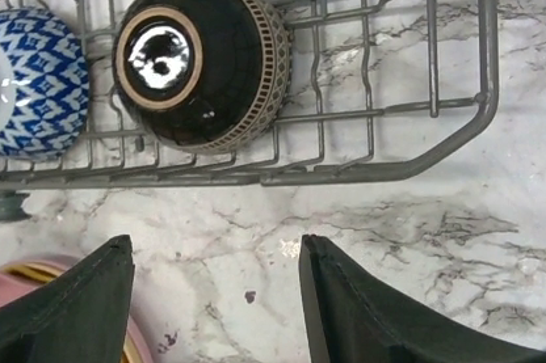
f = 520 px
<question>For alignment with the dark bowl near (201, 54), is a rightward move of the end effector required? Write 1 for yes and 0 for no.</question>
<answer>0</answer>
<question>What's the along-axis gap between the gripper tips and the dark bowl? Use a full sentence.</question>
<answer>Projected onto the approach axis, the distance from the fingertips to the dark bowl comes to 5.4 inches.</answer>
